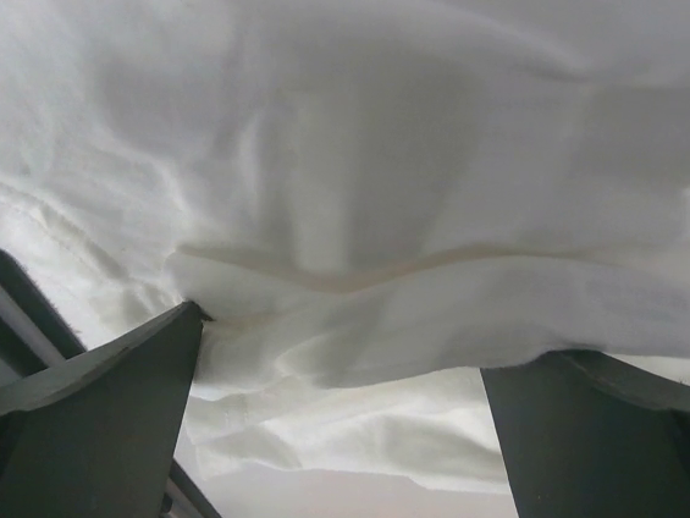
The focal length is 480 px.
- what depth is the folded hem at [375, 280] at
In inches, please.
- 5.1 in
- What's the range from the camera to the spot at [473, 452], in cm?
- 18.1 cm
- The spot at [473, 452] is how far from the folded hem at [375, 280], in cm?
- 9.4 cm
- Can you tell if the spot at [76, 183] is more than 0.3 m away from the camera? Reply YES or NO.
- NO
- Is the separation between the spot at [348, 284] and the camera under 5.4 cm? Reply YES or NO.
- NO
